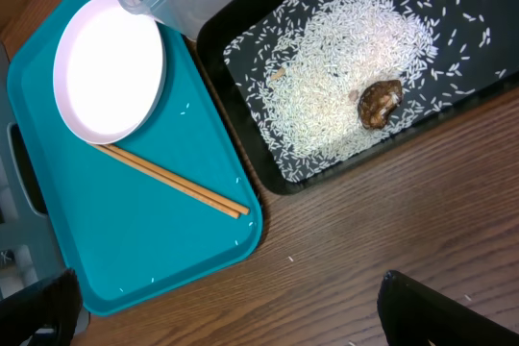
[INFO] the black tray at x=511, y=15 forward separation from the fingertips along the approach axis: 19.1 centimetres.
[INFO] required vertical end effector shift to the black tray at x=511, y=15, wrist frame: 8.1 centimetres up.
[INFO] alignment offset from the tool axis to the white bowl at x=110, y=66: 15.7 centimetres left, 2.7 centimetres up.
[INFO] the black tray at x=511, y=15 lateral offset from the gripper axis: 21.2 centimetres right.
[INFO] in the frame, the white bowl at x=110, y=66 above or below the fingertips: Above.
